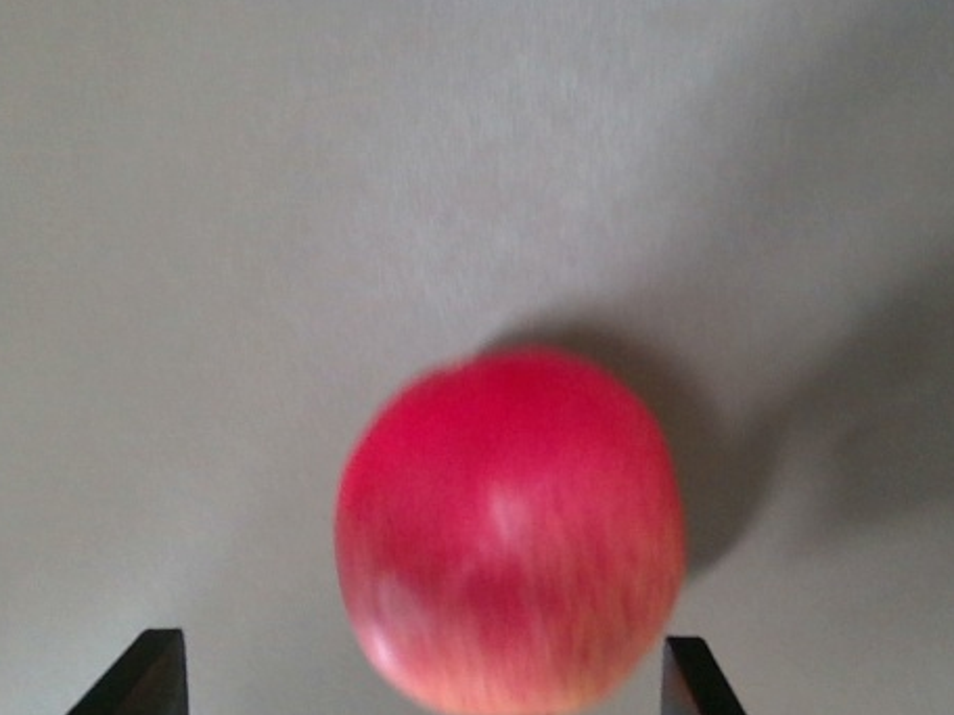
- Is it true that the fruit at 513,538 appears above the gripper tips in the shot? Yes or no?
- yes
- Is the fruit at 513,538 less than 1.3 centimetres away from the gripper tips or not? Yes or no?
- no
